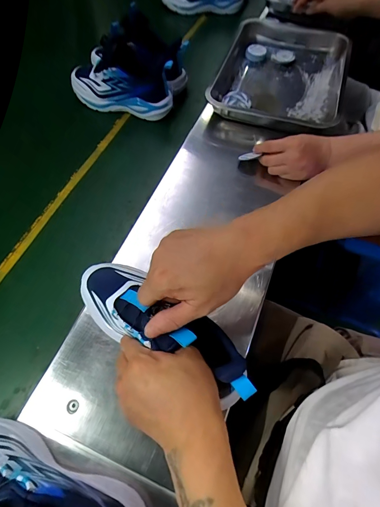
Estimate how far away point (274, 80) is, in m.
0.644
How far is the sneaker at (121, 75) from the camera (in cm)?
66.6
